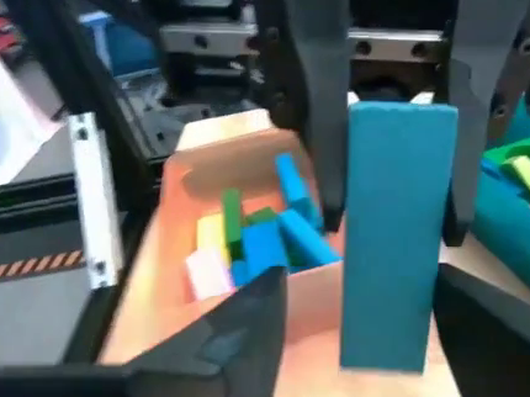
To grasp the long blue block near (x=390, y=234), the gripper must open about 0.9 inches.
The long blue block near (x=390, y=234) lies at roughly 3.9 inches from the camera.
